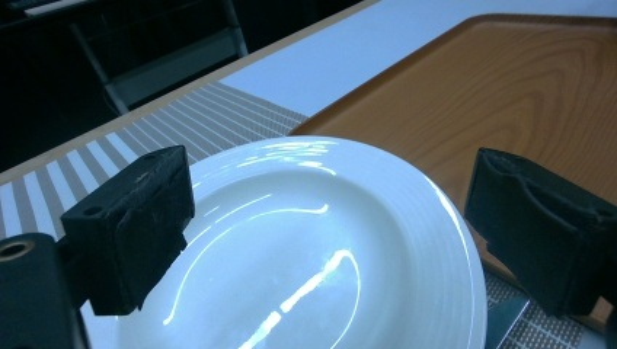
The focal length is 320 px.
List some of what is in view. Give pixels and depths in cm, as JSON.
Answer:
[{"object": "plate", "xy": [306, 247], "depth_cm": 19.5}]

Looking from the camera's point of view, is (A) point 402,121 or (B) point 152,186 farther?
(A) point 402,121

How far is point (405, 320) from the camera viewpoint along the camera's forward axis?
139 millimetres

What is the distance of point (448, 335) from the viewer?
0.409ft

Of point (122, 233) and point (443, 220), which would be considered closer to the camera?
point (122, 233)

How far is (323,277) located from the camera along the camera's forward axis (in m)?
0.178

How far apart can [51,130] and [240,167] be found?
1.654 meters

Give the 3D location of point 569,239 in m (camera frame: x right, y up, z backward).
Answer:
(0.051, -0.013, -0.062)

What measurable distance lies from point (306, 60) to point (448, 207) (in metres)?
0.360

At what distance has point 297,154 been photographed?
229 millimetres

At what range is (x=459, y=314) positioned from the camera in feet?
0.422

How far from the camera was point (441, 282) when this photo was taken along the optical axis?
0.463 ft

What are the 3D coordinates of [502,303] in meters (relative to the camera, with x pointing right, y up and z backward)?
(0.095, -0.063, -0.154)

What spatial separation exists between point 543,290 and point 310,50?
482 millimetres

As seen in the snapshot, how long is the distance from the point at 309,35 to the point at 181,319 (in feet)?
1.733

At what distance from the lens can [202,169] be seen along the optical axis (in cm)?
23.4

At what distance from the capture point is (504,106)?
276 millimetres

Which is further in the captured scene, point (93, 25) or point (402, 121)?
point (93, 25)
